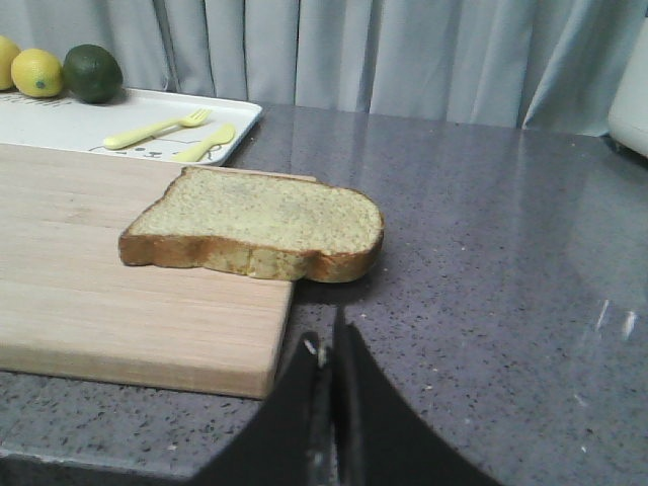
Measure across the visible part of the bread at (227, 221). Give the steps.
Physical size ≈ 14.0 cm
Endpoints: (142, 213), (381, 237)
Size in pixels = √((381 − 142)² + (237 − 213)²) = 240 px
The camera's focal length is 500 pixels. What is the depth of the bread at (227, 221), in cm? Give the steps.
Depth = focal length × physical size ÷ size in pixels = 500 × 14.0 ÷ 240 = 29.2 cm
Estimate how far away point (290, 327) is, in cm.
26.2
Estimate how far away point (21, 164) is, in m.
0.387
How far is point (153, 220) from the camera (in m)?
0.282
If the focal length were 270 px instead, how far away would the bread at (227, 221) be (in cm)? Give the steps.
Depth = focal length × physical size ÷ size in pixels = 270 × 14.0 ÷ 240 = 15.8 cm
